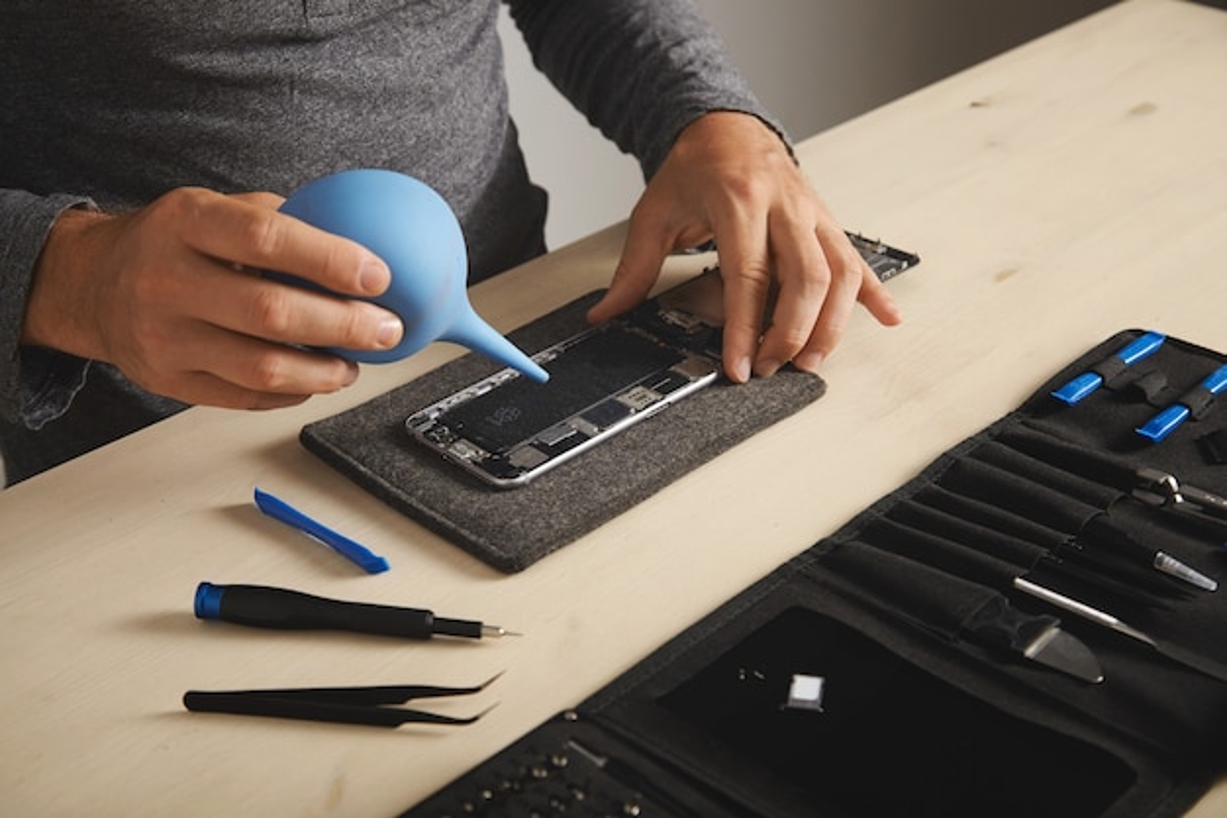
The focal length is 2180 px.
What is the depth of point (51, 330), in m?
0.935
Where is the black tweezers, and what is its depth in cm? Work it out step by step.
Position in the image: (336, 705)
Opposite edges: (183, 701), (489, 709)
Span in pixels = √((489 − 183)² + (709 − 701)²) = 306 px
Real span ≈ 11.6 cm
Depth = focal length × real span / span in pixels = 2180 × 11.6 / 306 = 82.6 cm
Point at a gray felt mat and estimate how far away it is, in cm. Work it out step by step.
Position in the image: (555, 489)
Opposite edges: (316, 454), (822, 391)
Span in pixels = √((822 − 316)² + (454 − 391)²) = 510 px
Real span ≈ 21.9 cm
Depth = focal length × real span / span in pixels = 2180 × 21.9 / 510 = 93.6 cm
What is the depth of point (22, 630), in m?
0.874
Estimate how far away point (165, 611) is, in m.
0.878
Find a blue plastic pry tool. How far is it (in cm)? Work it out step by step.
Position in the image: (320, 532)
Opposite edges: (255, 495), (387, 569)
Span in pixels = √((387 − 255)² + (569 − 495)²) = 151 px
Real span ≈ 6.3 cm
Depth = focal length × real span / span in pixels = 2180 × 6.3 / 151 = 91.0 cm
